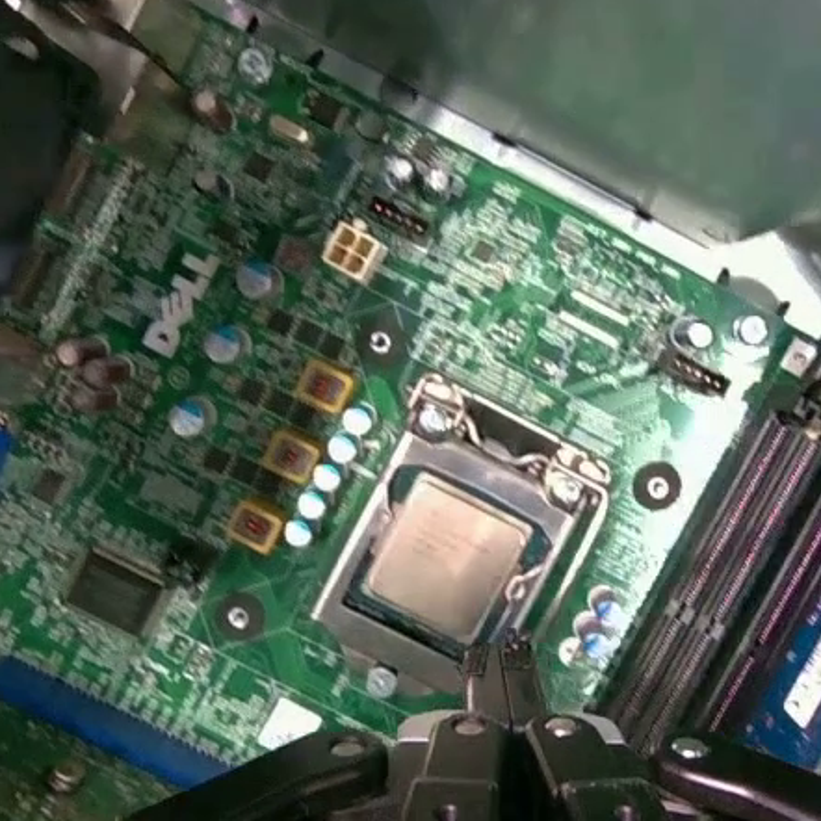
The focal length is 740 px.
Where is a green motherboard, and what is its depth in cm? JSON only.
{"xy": [268, 268], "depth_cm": 17.0}
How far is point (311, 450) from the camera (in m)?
0.17
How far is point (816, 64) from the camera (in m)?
0.09
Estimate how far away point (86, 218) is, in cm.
17.3
